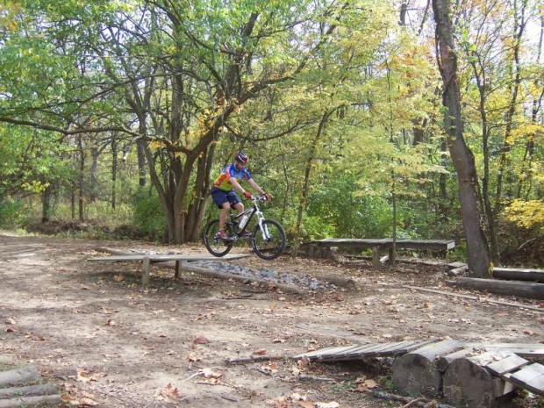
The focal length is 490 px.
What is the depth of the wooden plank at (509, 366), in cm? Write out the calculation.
Opposite edges: (485, 367), (528, 362)
True span ≈ 34.0 cm
Span in pixels = √((528 - 485)² + (367 - 362)²) = 43 px
Distance from the camera = focal length × true span / span in pixels = 490 × 34.0 / 43 = 387.4 cm
